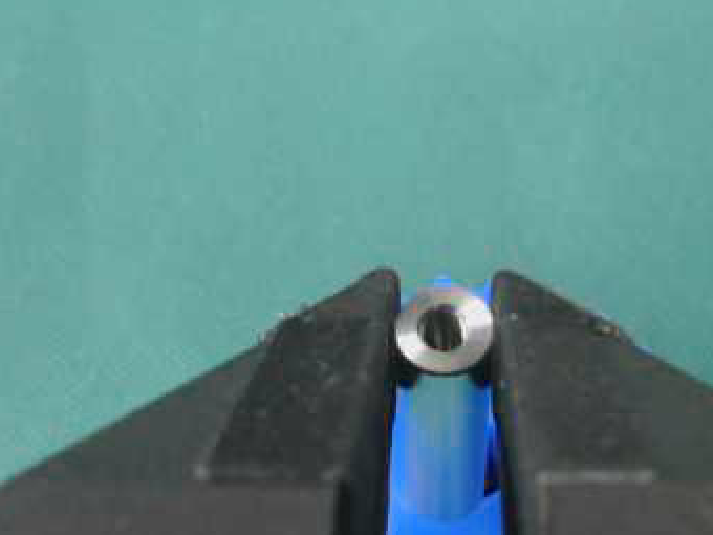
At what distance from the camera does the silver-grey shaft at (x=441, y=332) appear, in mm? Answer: 145 millimetres
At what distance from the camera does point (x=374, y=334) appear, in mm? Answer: 128 millimetres
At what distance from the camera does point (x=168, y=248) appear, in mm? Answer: 280 millimetres
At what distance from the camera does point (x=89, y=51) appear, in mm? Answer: 306 millimetres
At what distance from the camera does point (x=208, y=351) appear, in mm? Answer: 269 millimetres
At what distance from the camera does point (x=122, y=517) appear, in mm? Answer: 91 millimetres
